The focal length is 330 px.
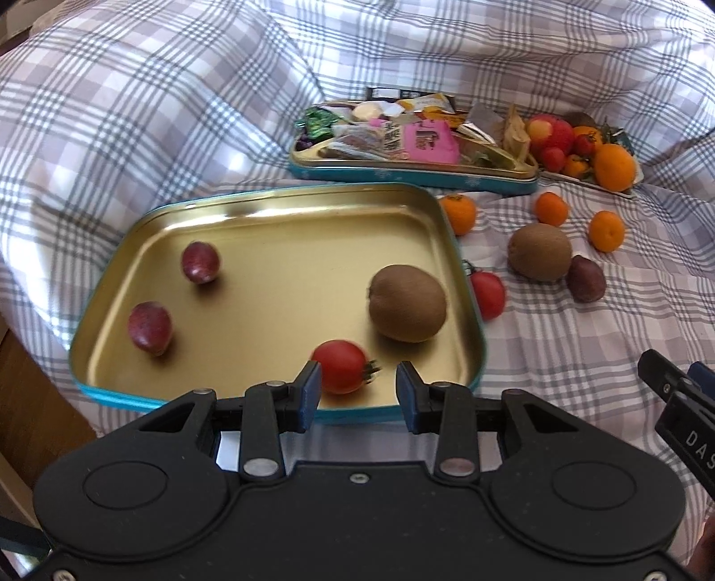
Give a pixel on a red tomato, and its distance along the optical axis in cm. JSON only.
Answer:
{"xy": [341, 367], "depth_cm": 19.5}

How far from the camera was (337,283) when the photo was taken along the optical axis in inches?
10.52

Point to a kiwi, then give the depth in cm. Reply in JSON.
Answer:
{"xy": [408, 303], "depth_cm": 20.5}

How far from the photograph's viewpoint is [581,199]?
0.356m

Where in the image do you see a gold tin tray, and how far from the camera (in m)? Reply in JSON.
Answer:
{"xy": [277, 233], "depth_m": 0.305}

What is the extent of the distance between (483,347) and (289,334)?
13.5 cm

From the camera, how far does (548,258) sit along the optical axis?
24.4cm

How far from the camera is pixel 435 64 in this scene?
42.7cm

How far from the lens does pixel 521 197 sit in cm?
33.5

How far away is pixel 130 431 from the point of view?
0.202ft

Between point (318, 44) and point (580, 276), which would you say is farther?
point (318, 44)

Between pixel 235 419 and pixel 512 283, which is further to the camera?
pixel 512 283

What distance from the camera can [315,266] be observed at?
0.279m

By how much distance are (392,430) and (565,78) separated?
1.815ft

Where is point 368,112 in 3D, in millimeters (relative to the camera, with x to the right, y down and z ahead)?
(10, -236, 394)

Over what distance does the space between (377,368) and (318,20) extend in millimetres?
479

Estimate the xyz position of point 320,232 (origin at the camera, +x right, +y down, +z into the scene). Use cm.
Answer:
(-3.7, -5.5, 30.3)

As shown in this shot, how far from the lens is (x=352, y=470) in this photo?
6.0 centimetres

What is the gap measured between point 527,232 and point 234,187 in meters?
0.303

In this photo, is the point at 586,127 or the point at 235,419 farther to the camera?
the point at 586,127
